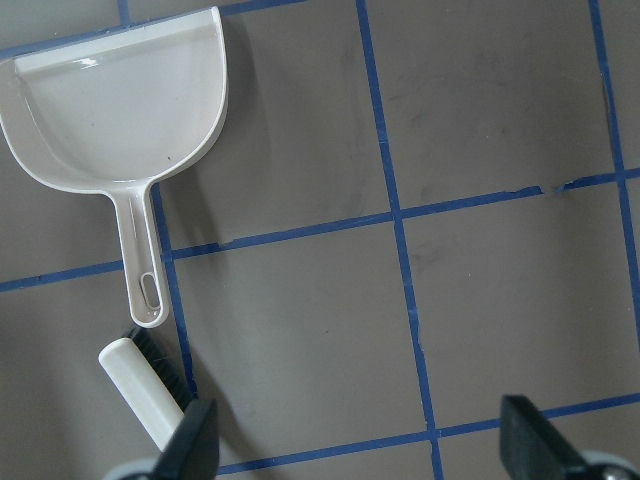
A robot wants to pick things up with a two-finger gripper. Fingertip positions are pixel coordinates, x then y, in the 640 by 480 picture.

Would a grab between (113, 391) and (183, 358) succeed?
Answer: Yes

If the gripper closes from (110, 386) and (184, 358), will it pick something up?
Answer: Yes

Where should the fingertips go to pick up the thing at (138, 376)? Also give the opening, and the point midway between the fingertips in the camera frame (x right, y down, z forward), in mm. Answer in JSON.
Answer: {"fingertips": [[118, 397], [183, 358]], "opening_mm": 78, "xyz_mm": [-177, 142, 465]}

